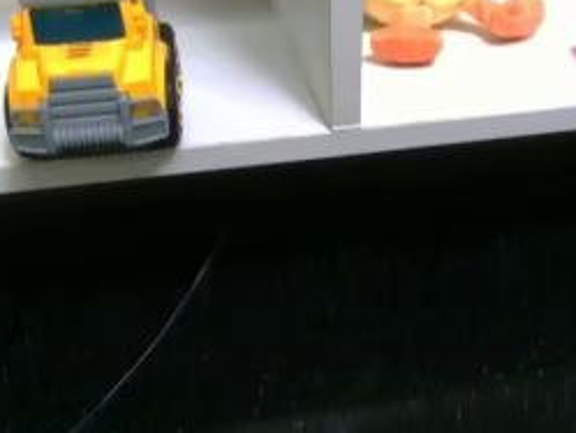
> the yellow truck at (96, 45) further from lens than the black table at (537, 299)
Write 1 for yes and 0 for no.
0
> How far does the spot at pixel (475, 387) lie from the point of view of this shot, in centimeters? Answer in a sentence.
Seen from the camera, the spot at pixel (475, 387) lies at a depth of 31.2 centimeters.
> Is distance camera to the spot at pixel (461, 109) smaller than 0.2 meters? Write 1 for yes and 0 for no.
0
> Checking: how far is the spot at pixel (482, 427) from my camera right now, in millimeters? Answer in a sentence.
The spot at pixel (482, 427) is at a depth of 296 millimeters.
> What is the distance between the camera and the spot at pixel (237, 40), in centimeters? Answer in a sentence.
The depth of the spot at pixel (237, 40) is 38.4 centimeters.
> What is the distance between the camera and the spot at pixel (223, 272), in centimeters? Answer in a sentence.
The spot at pixel (223, 272) lies at roughly 38.4 centimeters from the camera.
